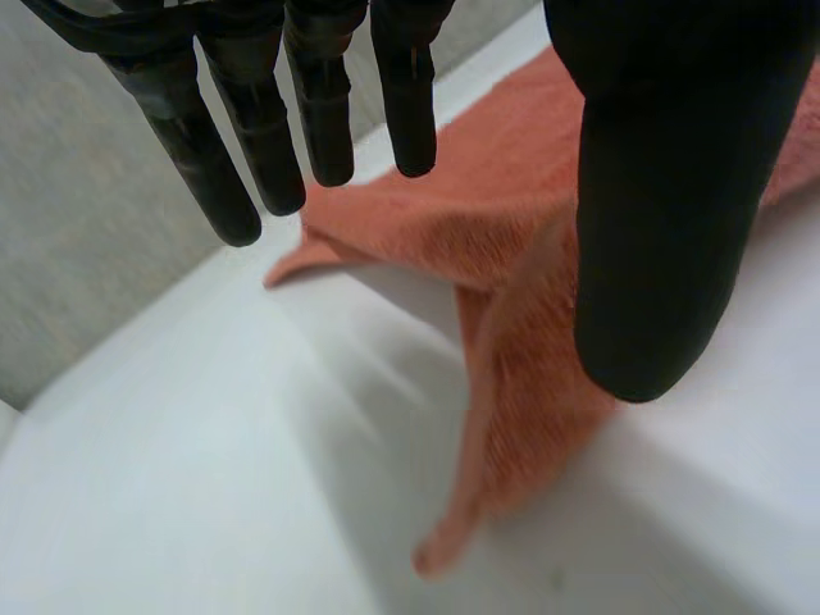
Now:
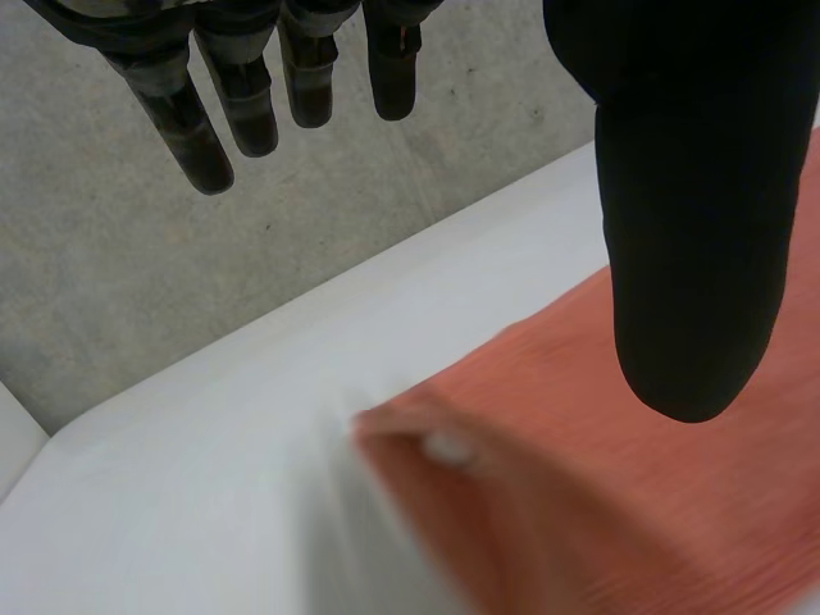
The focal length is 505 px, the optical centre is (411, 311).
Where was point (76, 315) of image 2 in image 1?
[15, 281]
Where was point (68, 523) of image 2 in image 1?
[63, 480]
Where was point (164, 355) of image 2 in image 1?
[124, 308]
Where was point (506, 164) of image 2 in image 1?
[447, 48]
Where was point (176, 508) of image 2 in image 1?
[174, 437]
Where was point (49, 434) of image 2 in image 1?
[19, 410]
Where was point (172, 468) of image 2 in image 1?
[160, 404]
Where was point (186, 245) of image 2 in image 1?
[119, 185]
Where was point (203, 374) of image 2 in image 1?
[170, 316]
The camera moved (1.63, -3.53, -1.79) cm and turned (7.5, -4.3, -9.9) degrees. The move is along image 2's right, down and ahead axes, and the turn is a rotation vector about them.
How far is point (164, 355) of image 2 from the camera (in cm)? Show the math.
Match in image 1: (124, 308)
Lens distortion: small
With the camera's turn undone = (124, 308) rotated by (-7.5, 4.3, 9.9) degrees = (171, 328)
Parallax in y = 328 - 355 = -27 px
Pixels from centre = 328 - 311 = 17 px
Depth = (focal length × move down - pixels from centre × move ahead) / parallax = (505 × (-3.53) - 17 × (-1.79)) / (-27) = (-1782.65 - (-30.43)) / (-27) = -1752.22 / (-27) = 64.9 cm
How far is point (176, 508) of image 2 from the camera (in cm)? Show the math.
Match in image 1: (174, 437)
Lens distortion: small
With the camera's turn undone = (174, 437) rotated by (-7.5, 4.3, 9.9) degrees = (187, 464)
Parallax in y = 464 - 508 = -44 px
Pixels from centre = 464 - 311 = 153 px
Depth = (focal length × move down - pixels from centre × move ahead) / parallax = (505 × (-3.53) - 153 × (-1.79)) / (-44) = (-1782.65 - (-273.87)) / (-44) = -1508.78 / (-44) = 34.3 cm
